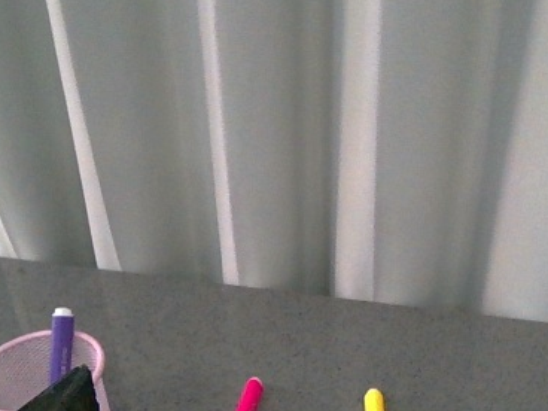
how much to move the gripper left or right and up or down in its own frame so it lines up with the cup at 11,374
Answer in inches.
8.2 in left, then 8.8 in down
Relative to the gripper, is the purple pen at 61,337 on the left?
yes
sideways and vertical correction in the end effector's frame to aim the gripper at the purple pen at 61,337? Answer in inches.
6.1 in left, then 7.0 in down
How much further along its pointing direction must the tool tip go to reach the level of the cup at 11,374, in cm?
about 25.4 cm
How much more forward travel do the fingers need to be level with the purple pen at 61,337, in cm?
about 23.9 cm
